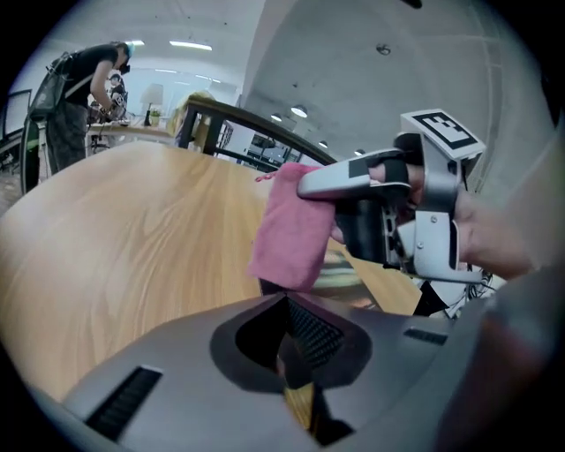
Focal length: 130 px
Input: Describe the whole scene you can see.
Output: Your gripper is at the bottom of a fisheye view, above a wood-grained table. On the right, a hand-worn gripper with a black-and-white marker on it holds a pink cloth item. Behind the table is a bright room with ceiling lights, and a person in dark clothes stands at another desk on the left.
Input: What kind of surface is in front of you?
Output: It is a light brown tabletop with a wood grain.
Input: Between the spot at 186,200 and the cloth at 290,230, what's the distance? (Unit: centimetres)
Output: approx. 21.3 centimeters
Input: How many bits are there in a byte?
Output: Eight bits
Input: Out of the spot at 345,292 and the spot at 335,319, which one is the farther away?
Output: the spot at 345,292
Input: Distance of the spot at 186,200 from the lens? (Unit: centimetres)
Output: approx. 21.8 centimeters
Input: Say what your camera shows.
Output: A hand wearing a mechanical gripper device holds a pink cloth item over a wooden table, with a person standing in the background of an indoor workspace.
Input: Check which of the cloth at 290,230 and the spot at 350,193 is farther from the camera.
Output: the cloth at 290,230
